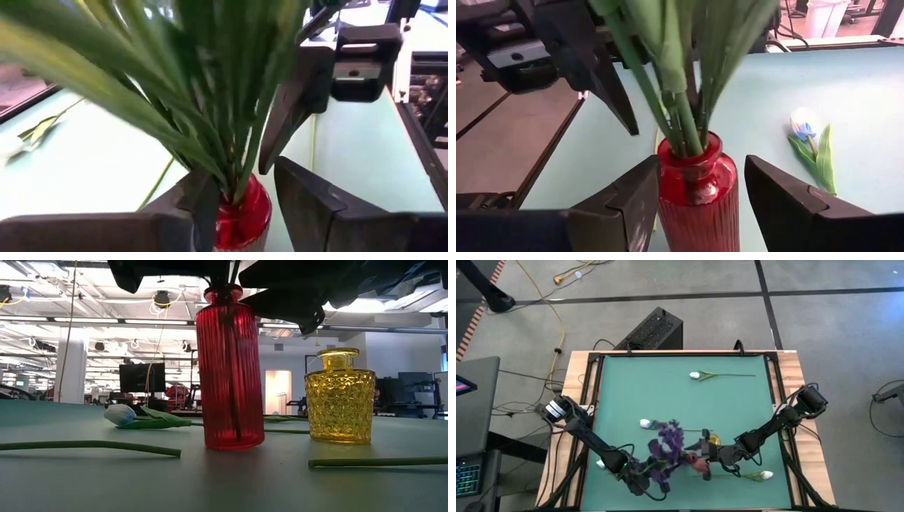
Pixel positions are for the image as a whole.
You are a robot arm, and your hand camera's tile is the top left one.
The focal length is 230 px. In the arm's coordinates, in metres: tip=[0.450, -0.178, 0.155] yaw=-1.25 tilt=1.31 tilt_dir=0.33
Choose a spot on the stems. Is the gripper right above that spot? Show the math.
Stems: at (231, 140)
Going straight down, the gripper lands at: (247, 186)
Offset right in the picture ≈ -0.007 m
Offset up in the picture ≈ -0.009 m (as if seen from straight overhead; perspective puts the point's pixel above the landing spot)
Picture right, in the arm's axes = (cos(yaw), sin(yaw)) = (cos(-1.25), sin(-1.25)) = (0.315, -0.949)
Picture up, in the arm's axes = (-sin(yaw), cos(yaw)) = (0.949, 0.315)
Move = offset right × picture right + offset up × picture up = -0.007 × (0.315, -0.949) + (-0.009) × (0.949, 0.315) = (-0.011, 0.004) m
New position = tip + move = (0.450, -0.178) + (-0.011, 0.004) = (0.439, -0.174) m
Distance to move = √((-0.011)² + 0.004²) = 0.012 m
Lined up (within 0.02 m)? 0.012 < 0.02, so yes
